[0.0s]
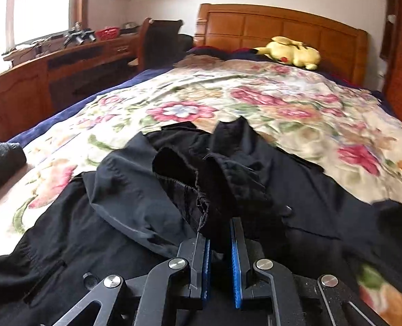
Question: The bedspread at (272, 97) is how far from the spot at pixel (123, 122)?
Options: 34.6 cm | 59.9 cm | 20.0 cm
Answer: 59.9 cm

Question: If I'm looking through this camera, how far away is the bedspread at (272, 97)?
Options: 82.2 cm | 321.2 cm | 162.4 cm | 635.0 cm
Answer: 82.2 cm

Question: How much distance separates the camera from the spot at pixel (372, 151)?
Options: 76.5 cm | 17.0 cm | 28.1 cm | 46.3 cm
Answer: 46.3 cm

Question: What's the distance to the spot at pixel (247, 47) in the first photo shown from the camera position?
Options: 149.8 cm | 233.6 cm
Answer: 149.8 cm

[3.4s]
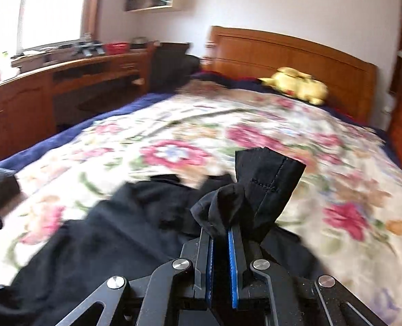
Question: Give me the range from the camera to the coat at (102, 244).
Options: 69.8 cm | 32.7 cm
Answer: 32.7 cm

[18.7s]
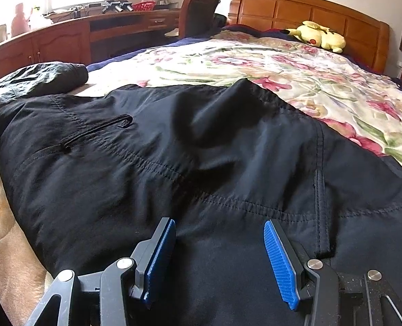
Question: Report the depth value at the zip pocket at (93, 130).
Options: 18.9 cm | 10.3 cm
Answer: 18.9 cm

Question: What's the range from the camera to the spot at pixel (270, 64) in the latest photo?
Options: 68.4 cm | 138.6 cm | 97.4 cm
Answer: 68.4 cm

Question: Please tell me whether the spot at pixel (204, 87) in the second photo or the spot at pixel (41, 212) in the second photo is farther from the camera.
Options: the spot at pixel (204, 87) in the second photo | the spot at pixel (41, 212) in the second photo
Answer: the spot at pixel (204, 87) in the second photo

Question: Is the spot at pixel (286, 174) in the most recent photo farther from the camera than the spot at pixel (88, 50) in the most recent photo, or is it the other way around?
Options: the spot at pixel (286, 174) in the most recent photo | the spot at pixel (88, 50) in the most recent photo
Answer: the spot at pixel (88, 50) in the most recent photo

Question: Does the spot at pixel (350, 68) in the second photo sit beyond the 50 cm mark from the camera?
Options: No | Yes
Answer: Yes

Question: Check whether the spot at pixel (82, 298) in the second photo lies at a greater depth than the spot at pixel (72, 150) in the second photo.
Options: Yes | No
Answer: No

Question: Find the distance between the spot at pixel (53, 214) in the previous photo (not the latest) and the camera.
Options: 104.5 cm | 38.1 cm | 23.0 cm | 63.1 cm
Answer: 38.1 cm

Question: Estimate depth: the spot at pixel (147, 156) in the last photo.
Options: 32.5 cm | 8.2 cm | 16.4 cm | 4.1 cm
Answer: 16.4 cm

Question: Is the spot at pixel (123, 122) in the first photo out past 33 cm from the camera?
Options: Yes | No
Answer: Yes

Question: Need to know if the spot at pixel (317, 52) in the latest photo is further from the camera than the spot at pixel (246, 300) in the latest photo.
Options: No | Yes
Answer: Yes

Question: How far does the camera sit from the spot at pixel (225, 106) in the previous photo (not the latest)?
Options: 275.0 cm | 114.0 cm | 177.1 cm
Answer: 114.0 cm

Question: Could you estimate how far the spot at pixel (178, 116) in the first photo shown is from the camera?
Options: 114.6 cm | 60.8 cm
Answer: 60.8 cm

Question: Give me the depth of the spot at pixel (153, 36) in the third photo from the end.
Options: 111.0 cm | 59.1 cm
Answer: 111.0 cm

